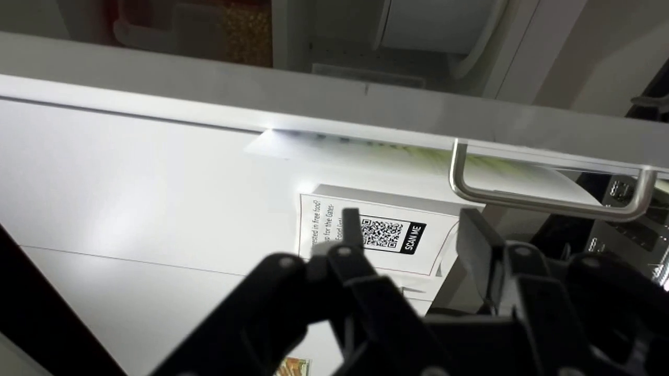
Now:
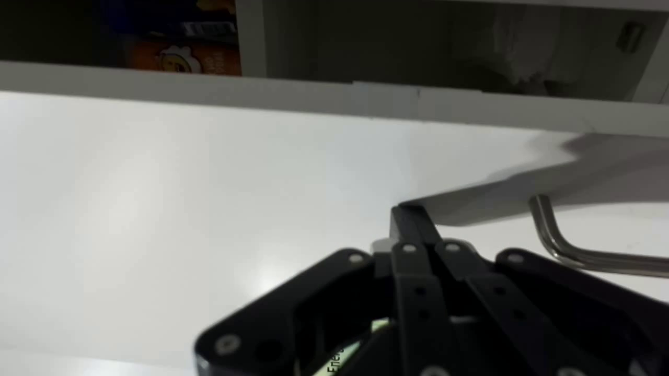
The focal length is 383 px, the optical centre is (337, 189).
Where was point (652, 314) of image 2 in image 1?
on the gripper
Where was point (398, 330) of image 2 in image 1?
on the gripper
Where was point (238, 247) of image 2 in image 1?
out of view
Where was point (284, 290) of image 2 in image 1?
on the gripper
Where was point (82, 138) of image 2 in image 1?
out of view
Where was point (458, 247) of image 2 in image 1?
on the gripper
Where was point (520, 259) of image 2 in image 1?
on the gripper
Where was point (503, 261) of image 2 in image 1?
on the gripper
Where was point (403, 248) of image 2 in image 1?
on the gripper
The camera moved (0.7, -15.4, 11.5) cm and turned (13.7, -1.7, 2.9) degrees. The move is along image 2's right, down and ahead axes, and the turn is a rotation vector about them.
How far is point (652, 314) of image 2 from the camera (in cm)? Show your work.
Same point in image 1: it moves with the camera, so can't triangulate
Depth ≈ 9.5 cm
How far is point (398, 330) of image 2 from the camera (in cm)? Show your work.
Same point in image 1: it moves with the camera, so can't triangulate
Depth ≈ 8.5 cm
